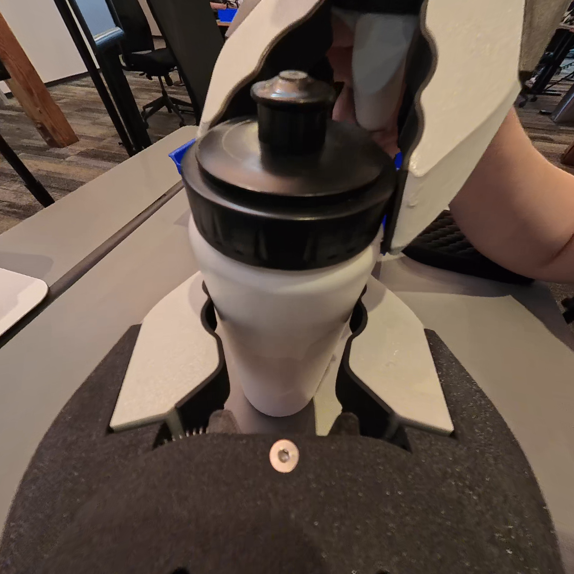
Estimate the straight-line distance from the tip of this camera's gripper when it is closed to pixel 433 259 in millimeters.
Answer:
273

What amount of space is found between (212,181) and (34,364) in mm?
305

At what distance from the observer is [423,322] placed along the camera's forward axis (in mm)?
276

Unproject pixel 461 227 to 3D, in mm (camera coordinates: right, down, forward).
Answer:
(215, -73, 296)

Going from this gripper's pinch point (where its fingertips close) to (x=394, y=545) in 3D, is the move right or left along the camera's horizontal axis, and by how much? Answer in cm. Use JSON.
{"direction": "right", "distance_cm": 1.8}

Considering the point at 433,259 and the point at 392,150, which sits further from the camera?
the point at 433,259

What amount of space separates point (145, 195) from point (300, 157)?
47.0cm

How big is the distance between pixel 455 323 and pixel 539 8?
0.270m

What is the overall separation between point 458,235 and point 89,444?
1.413ft

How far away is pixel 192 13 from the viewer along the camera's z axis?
98.8cm

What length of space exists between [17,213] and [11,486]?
2194 millimetres

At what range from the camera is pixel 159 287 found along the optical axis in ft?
0.984

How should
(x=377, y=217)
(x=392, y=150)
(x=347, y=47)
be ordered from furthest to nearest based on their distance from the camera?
(x=392, y=150) → (x=347, y=47) → (x=377, y=217)

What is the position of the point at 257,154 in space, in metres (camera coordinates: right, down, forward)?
(-0.008, -0.035, 0.063)

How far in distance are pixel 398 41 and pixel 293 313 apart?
0.123 meters

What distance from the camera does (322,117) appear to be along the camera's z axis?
6.1 centimetres

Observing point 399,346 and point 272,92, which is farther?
point 399,346

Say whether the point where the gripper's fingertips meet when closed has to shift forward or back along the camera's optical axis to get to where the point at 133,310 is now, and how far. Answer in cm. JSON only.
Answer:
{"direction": "forward", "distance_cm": 13.3}

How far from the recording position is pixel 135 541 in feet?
0.127

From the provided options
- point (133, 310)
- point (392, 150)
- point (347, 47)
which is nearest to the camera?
point (347, 47)

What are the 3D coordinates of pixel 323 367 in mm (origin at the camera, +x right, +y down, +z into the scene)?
(21, 45, 134)

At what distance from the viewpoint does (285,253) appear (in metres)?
0.062

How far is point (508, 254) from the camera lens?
0.282 m

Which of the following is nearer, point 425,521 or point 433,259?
point 425,521

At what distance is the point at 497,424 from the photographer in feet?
0.196

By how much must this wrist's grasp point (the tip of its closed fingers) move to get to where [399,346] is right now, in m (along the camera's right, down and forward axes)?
(0.039, 0.028, -0.063)

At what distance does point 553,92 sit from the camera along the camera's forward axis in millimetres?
3497
